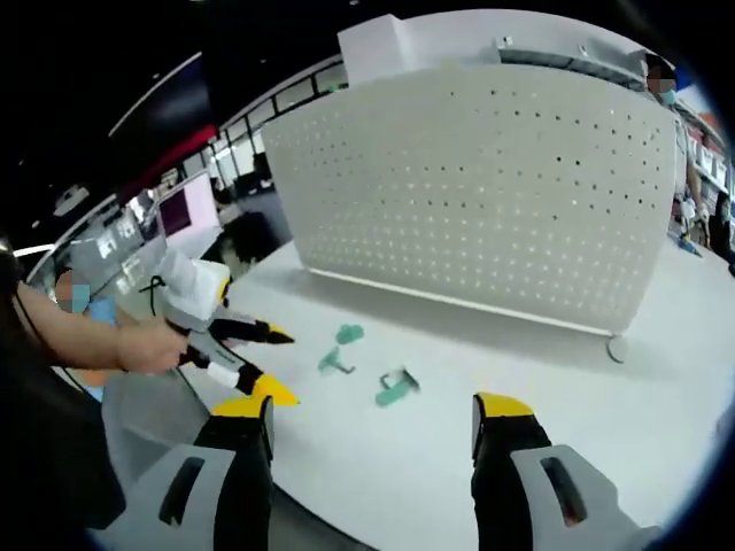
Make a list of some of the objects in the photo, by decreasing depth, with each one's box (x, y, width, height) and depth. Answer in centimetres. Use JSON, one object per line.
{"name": "black wall-mounted screen", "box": [161, 189, 31, 47], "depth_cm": 70.7}
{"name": "green plastic hook", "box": [335, 325, 29, 21], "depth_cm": 38.7}
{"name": "green plastic hook", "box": [318, 347, 37, 27], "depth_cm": 35.2}
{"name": "green plastic hook", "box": [376, 368, 44, 38], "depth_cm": 29.1}
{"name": "white pegboard", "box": [263, 65, 411, 268], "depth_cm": 23.8}

